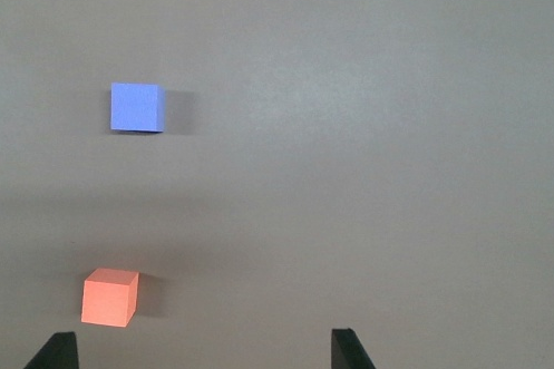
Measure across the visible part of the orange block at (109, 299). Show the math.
Actual size ≈ 8.0 cm
Opposite edges: (107, 326), (112, 268)
Size in the image = √((112 − 107)² + (326 − 268)²) = 58 px
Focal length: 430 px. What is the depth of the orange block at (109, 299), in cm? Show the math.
Distance = focal length × actual size / size in the image = 430 × 8.0 / 58 = 59.3 cm
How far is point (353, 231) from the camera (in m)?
0.62
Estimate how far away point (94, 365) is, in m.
0.66
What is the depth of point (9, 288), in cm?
64.5
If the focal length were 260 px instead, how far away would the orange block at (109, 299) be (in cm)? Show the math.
Distance = focal length × actual size / size in the image = 260 × 8.0 / 58 = 35.9 cm
